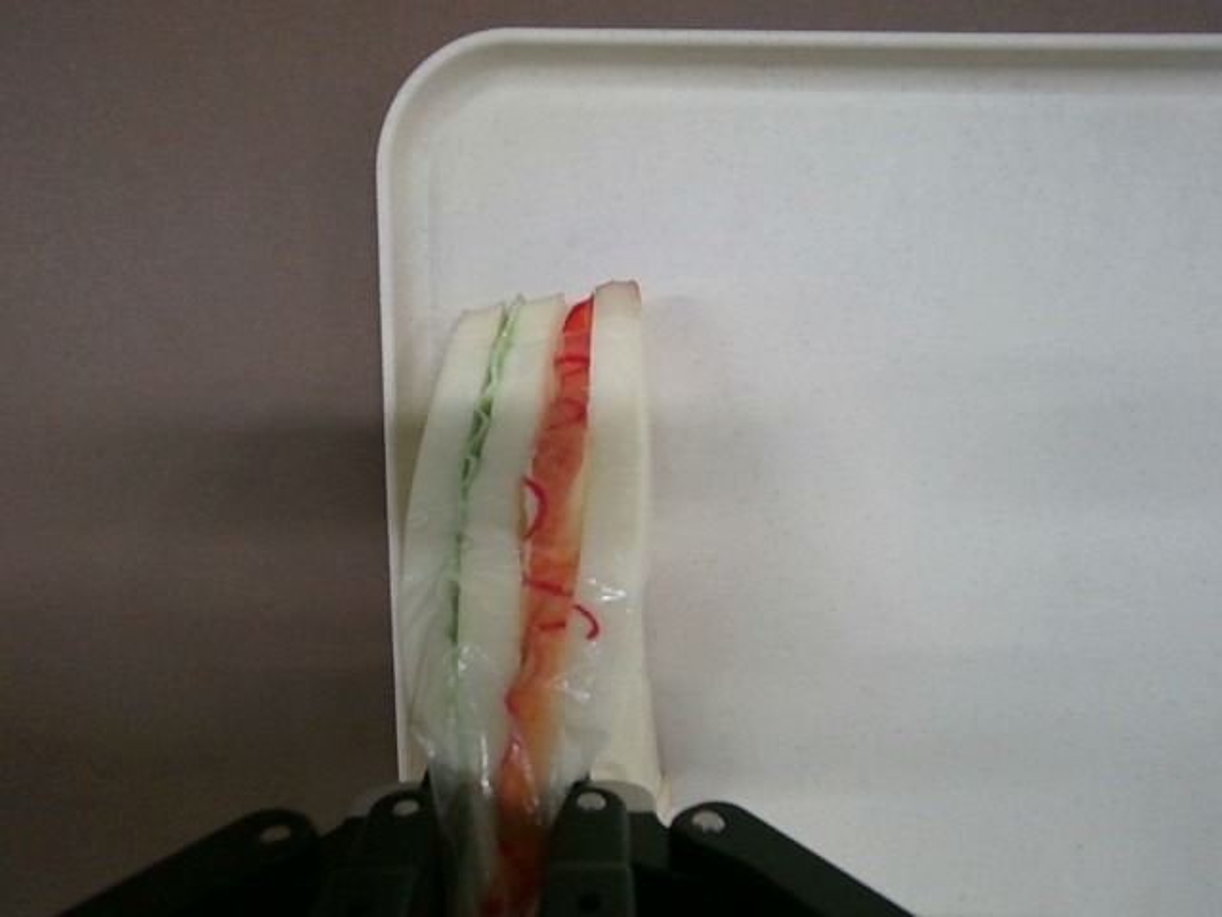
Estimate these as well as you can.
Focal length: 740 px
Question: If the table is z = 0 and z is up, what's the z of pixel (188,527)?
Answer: 0.0 inches

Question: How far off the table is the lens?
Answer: 8.2 inches

